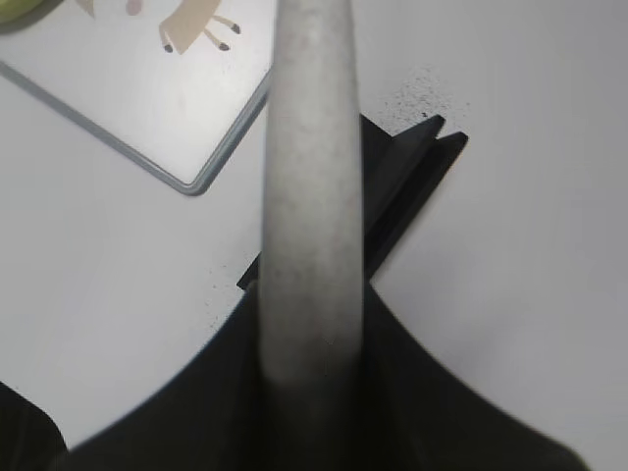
Operator: Which object lies further away from the lens, point (290, 217) or point (36, 445)?
Robot: point (36, 445)
Operator: camera to point (440, 254) distance pls
Use cm.
Robot: around 36.5 cm
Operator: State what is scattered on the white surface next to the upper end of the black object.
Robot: Small dark specks
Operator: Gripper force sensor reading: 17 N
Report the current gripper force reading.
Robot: The gripper force reading is 17 N.
Operator: Relative to the camera, is the point at (311, 186) nearer than point (486, 396)?
Robot: yep
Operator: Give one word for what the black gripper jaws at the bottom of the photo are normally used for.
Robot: Gripping
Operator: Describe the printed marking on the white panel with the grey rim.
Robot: Tan animal legs with dark hooves
Operator: Give the depth of point (367, 421) relative to the camera. Use cm.
Robot: around 8.6 cm
